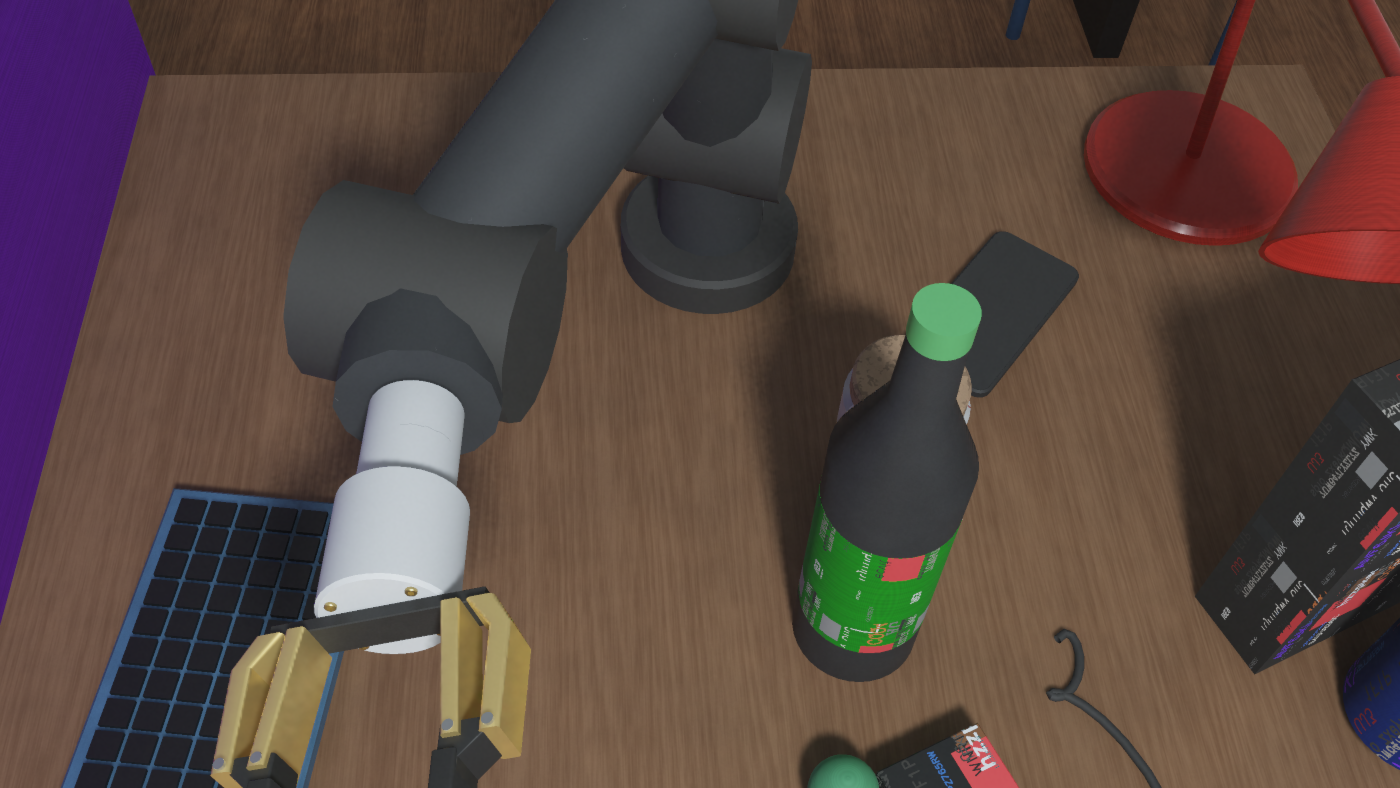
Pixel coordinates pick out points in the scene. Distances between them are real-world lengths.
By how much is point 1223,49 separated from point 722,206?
16.04 inches

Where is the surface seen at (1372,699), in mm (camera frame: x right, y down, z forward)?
(384, 175, 762)

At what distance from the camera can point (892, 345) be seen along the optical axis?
782mm

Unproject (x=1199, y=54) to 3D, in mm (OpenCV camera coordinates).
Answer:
(965, -656, 2576)

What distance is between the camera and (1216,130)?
3.510ft

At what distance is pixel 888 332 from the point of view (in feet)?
3.13

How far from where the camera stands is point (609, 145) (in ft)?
2.12

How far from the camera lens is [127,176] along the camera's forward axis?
3.334 feet

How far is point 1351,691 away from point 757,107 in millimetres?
496

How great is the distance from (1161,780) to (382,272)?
52.0cm

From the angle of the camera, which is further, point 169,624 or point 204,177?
point 204,177

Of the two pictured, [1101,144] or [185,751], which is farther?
[1101,144]

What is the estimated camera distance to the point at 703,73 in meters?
0.75

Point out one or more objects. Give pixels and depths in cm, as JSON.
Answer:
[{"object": "bottle", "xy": [891, 500], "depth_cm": 64.1}]

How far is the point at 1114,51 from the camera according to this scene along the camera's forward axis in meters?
2.54

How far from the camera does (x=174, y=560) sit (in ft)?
2.64

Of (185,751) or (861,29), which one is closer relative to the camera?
(185,751)

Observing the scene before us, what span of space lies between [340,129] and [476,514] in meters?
0.38
